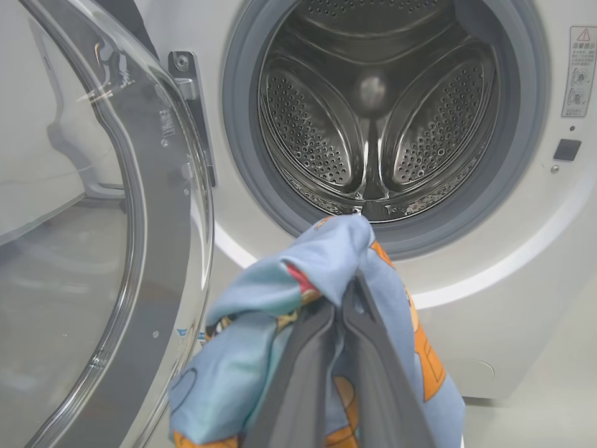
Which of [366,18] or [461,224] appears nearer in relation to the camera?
[461,224]

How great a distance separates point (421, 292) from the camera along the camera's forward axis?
40.9 centimetres

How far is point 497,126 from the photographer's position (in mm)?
317

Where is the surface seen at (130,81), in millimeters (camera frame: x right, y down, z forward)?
(-123, -104, 232)

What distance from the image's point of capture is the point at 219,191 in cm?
38.0

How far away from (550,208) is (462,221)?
0.099 metres

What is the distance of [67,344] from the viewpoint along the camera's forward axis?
211 millimetres

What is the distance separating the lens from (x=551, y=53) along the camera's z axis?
24.8cm

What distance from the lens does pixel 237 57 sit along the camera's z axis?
0.301 metres

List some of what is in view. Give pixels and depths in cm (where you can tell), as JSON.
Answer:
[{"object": "drum", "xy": [374, 112], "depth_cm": 58.5}, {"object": "clothes", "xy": [308, 261]}]

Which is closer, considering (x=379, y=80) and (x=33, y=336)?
(x=33, y=336)

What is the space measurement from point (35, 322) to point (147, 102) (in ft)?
0.559

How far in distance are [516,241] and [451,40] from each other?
0.346m

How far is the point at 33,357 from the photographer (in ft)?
0.617

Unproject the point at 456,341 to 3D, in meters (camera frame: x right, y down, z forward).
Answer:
(0.229, 0.173, 0.425)

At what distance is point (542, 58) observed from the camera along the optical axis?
9.83 inches

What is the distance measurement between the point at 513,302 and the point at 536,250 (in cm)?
8.3
